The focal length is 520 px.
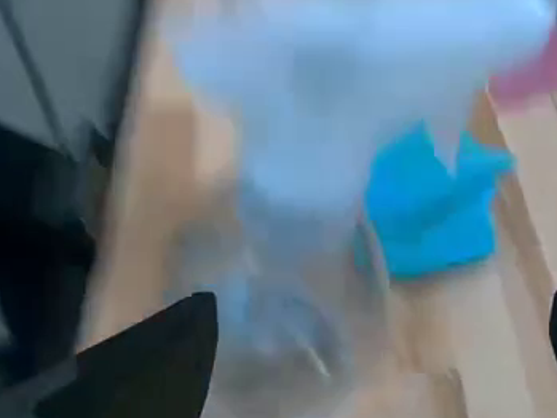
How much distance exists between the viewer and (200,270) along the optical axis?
35.4 cm

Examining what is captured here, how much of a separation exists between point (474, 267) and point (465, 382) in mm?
93

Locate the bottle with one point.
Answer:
(289, 259)

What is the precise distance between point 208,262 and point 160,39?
25.6 cm

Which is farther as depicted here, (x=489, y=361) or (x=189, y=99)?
(x=189, y=99)

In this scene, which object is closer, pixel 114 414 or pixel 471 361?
pixel 114 414

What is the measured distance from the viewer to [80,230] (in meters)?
0.372

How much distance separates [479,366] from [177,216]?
0.231 meters

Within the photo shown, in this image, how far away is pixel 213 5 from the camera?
1.812ft

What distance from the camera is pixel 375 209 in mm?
380

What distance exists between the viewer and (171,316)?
88 mm

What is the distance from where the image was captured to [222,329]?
0.329 metres

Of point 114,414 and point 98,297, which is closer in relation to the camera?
point 114,414

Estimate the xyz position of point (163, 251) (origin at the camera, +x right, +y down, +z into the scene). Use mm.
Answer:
(-76, 29, 362)

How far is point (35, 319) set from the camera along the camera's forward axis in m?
0.353

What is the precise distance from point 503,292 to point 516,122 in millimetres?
205

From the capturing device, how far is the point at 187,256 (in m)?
0.360

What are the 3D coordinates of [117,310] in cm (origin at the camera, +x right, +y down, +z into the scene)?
(-9.9, 6.3, 33.4)
